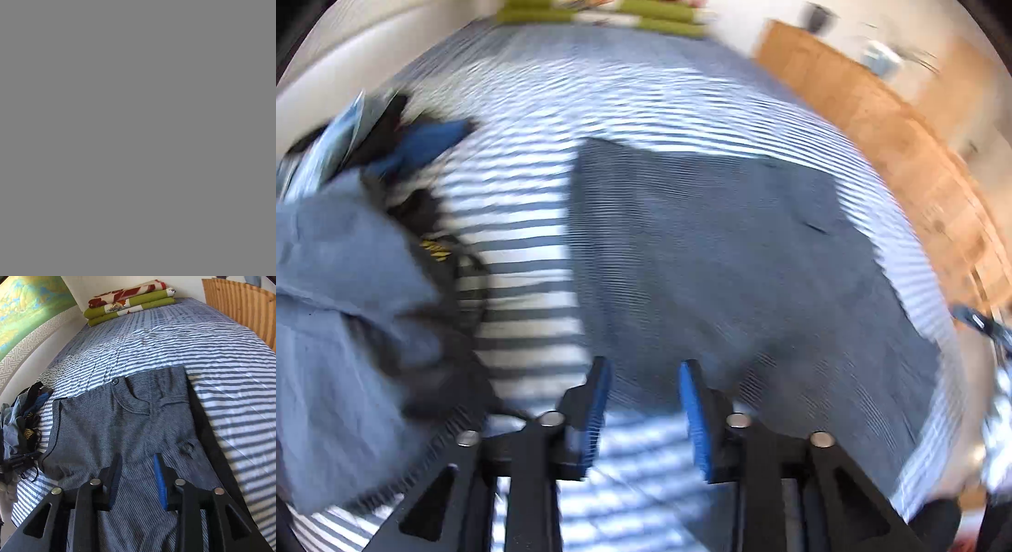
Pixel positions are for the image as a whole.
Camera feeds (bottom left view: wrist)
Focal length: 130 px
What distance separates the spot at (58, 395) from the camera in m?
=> 0.448
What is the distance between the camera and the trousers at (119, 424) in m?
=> 0.254
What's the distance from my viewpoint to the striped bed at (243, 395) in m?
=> 0.213
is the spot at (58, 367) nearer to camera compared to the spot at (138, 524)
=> no
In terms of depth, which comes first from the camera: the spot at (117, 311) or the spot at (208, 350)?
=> spot at (208, 350)
